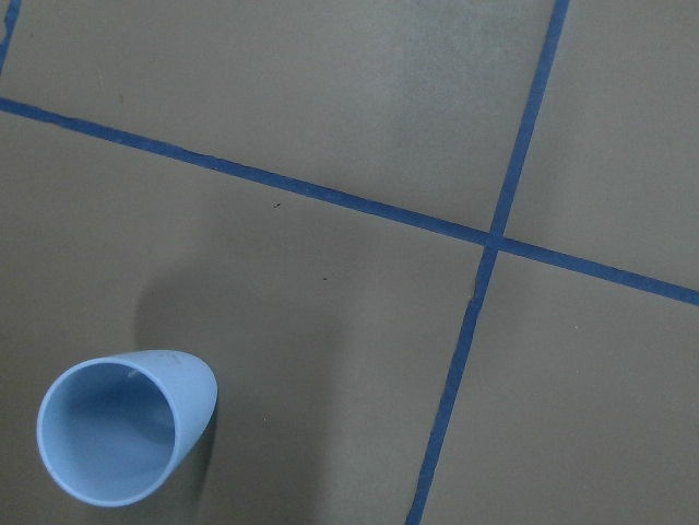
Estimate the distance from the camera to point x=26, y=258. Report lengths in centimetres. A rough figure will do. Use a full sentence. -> In this image, the depth of point x=26, y=258 is roughly 38 centimetres.
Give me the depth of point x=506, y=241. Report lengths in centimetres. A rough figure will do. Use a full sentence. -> From the viewpoint of this photo, point x=506, y=241 is 36 centimetres away.
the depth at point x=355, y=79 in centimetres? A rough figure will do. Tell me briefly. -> From the lens, point x=355, y=79 is about 37 centimetres away.
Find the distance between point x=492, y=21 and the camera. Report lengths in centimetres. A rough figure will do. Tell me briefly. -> The photo places point x=492, y=21 at a depth of 37 centimetres.
